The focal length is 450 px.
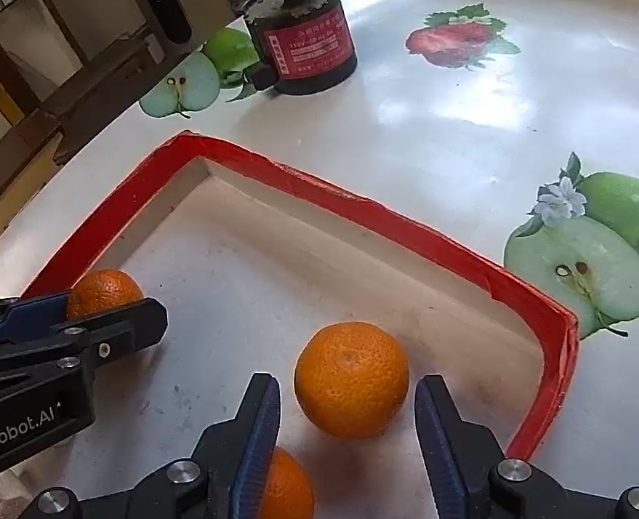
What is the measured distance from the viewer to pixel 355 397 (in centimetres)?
11.7

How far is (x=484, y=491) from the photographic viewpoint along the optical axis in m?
0.067

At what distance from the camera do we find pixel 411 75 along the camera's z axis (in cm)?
24.1

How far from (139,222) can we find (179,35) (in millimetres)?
1727

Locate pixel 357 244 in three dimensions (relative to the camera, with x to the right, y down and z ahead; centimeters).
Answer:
(1.5, -0.6, 17.3)

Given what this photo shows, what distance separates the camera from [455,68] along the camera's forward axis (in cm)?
23.5

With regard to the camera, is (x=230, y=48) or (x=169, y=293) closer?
(x=169, y=293)

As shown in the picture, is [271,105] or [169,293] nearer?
[169,293]

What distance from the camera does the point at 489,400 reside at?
0.428ft

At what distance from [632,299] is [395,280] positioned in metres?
0.090

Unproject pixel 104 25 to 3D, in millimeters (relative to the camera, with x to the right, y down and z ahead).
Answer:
(-967, -1041, 1628)

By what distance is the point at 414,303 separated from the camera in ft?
0.515

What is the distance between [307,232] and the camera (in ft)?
0.619

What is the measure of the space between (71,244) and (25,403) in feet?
0.415

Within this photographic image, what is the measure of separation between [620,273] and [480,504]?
0.393ft

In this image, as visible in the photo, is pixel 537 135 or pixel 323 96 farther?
pixel 323 96

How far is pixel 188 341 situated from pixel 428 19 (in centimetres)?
26.2

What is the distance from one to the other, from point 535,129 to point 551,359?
0.126 metres

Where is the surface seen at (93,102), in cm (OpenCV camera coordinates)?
(-68.1, -47.2, 116.3)

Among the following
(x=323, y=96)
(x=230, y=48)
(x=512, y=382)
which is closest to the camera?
(x=512, y=382)

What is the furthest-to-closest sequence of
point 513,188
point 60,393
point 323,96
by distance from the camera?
1. point 323,96
2. point 513,188
3. point 60,393

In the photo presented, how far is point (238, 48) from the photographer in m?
0.285

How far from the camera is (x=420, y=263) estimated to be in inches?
5.98
